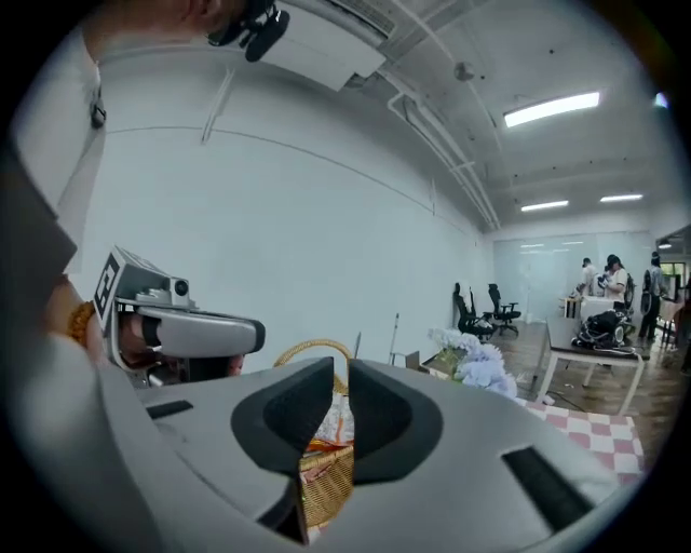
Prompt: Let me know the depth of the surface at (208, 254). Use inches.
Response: 29.1

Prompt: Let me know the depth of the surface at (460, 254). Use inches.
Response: 98.1

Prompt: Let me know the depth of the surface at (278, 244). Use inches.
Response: 37.5

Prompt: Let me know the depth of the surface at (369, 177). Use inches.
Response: 53.4

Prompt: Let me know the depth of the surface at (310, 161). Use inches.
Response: 41.5

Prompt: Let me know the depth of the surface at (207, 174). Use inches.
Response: 27.6

